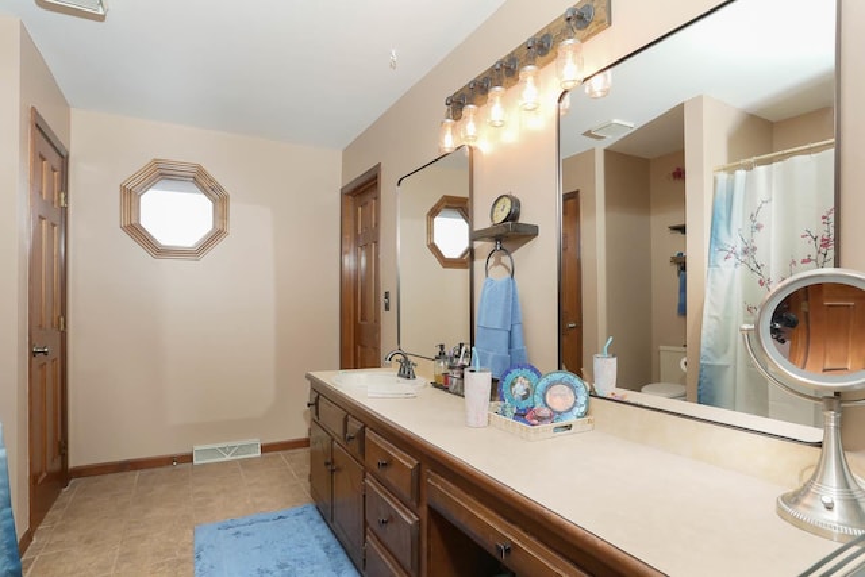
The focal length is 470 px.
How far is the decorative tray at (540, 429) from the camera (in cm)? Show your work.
Opposite edges: (488, 415), (590, 429)
Actual size ≈ 32.8 cm
Size in pixels = √((590 − 488)² + (429 − 415)²) = 103 px
Distance from the camera = focal length × actual size / size in pixels = 470 × 32.8 / 103 = 149.7 cm
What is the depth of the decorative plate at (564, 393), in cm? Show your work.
Opposite edges: (533, 396), (589, 396)
Actual size ≈ 18.6 cm
Size in pixels = 589 − 533 = 56 px
Distance from the camera = focal length × actual size / size in pixels = 470 × 18.6 / 56 = 156.1 cm
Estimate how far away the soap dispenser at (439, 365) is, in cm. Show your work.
Opposite edges: (441, 343), (440, 387)
Actual size ≈ 22.1 cm
Size in pixels = √((441 − 440)² + (387 − 343)²) = 44 px
Distance from the camera = focal length × actual size / size in pixels = 470 × 22.1 / 44 = 236.1 cm
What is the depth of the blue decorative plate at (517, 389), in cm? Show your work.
Opposite edges: (520, 365), (520, 414)
Actual size ≈ 17.6 cm
Size in pixels = 414 − 365 = 49 px
Distance from the camera = focal length × actual size / size in pixels = 470 × 17.6 / 49 = 168.8 cm
